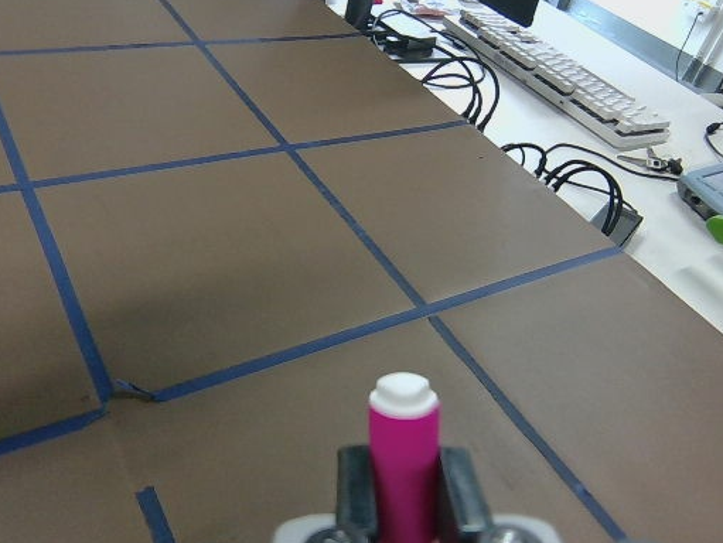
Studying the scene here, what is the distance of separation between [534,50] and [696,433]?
81.8cm

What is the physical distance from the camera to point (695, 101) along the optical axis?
116.9cm

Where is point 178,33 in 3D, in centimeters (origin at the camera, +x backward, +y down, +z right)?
(-79.8, -29.5, -22.5)

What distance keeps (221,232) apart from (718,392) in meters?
0.410

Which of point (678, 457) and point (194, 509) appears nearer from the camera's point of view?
point (194, 509)

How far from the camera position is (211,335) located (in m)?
0.453

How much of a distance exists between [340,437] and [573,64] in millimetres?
910

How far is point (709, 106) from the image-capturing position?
3.823 ft

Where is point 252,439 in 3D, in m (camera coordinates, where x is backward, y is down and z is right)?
(-0.399, 0.101, -0.066)

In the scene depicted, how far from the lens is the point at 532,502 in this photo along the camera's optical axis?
0.405m

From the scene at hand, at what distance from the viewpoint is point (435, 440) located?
0.150 metres

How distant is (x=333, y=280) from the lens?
51.8 centimetres

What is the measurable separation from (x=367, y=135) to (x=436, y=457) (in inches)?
22.83

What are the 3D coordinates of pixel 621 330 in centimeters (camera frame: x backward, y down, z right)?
(-54.0, 4.8, 21.4)

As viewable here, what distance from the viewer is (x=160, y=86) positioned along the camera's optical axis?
2.266ft

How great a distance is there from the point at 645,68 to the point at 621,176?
0.477m

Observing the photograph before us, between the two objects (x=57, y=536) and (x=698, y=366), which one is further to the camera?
(x=698, y=366)

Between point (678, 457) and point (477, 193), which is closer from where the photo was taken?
point (678, 457)

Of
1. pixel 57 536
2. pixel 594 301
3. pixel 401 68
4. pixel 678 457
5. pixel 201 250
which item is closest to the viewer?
pixel 57 536

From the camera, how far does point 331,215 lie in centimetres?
58.2

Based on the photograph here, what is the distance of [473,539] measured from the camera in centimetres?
12.0

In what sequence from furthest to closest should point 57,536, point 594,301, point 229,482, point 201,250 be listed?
1. point 594,301
2. point 201,250
3. point 229,482
4. point 57,536

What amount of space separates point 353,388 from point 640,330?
0.260m
